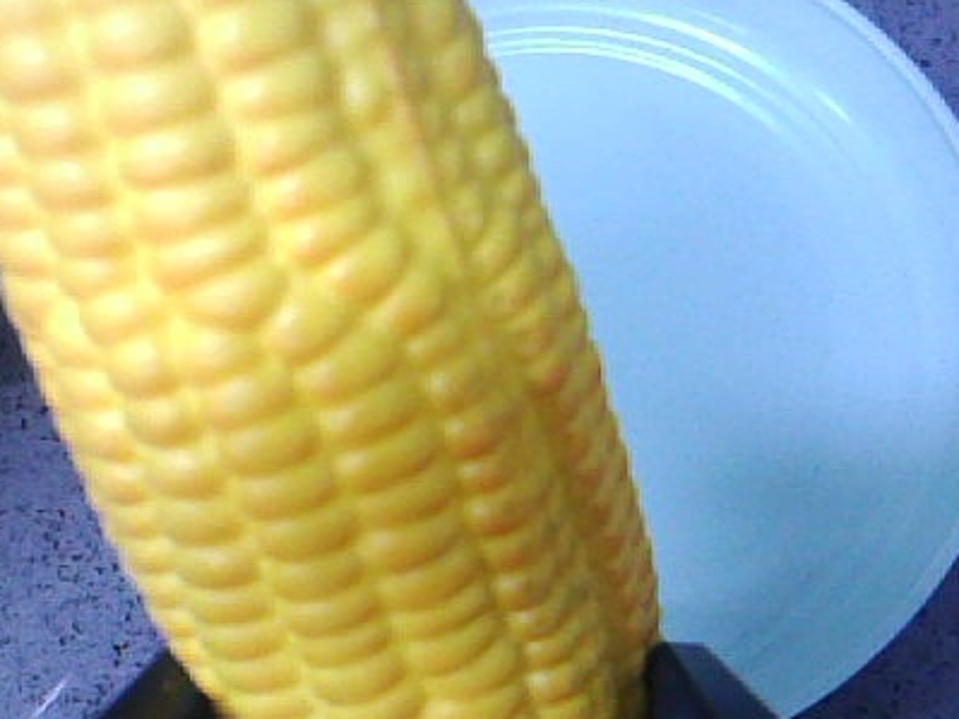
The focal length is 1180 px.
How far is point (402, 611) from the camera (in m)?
0.09
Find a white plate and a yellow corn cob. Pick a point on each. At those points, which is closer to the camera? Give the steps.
White plate: at (772, 203), depth ≈ 26.8 cm
Yellow corn cob: at (229, 121), depth ≈ 7.9 cm
Compare the depths: 7.9 < 26.8
Answer: yellow corn cob
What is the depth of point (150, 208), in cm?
8.0
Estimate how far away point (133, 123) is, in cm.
7.8
